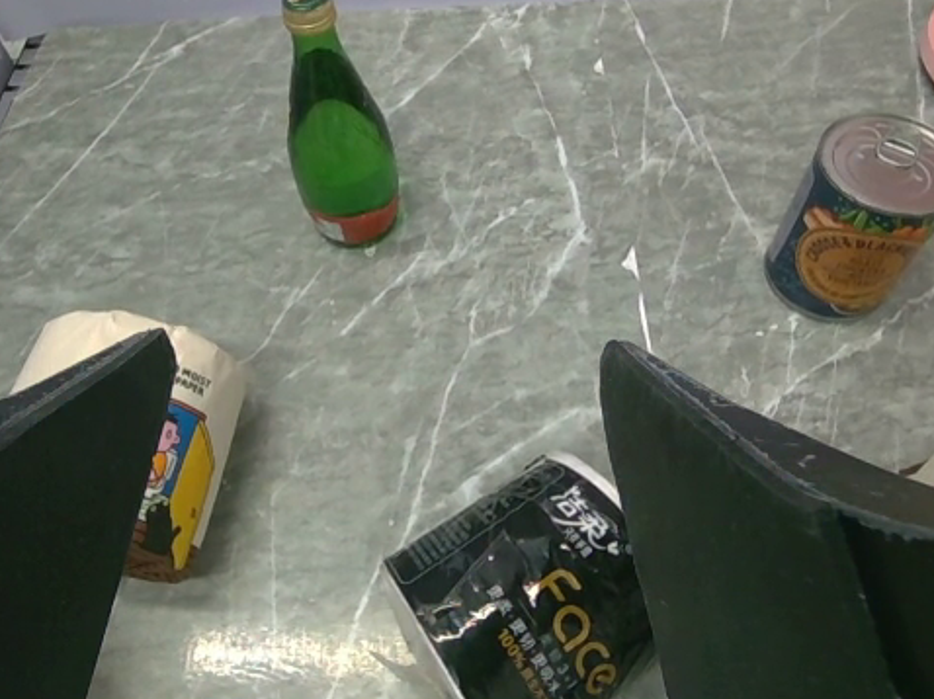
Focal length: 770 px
From the fingertips, how far forward (along the gripper axis) is the tin can seen at (882, 180)? (in mm) Leave out the unit. Answer: 211
What's the left-right separation from the fingertips to the black-wrapped roll seen at (518, 596)? (in mm) Answer: right: 48
Find: distance between gripper tips and the green bottle seen at (340, 143). (in mm) Leave out the unit. Answer: 327
